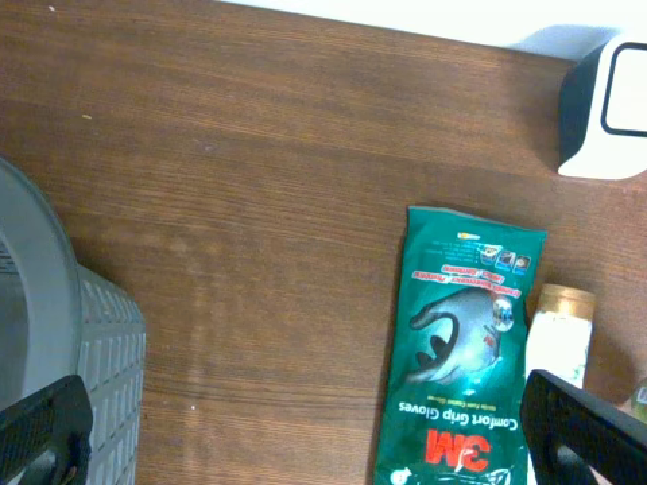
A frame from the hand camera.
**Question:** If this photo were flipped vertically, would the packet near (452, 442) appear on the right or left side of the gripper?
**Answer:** right

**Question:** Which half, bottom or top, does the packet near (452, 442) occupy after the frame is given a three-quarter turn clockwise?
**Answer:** top

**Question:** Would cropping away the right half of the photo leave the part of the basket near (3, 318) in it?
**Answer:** yes

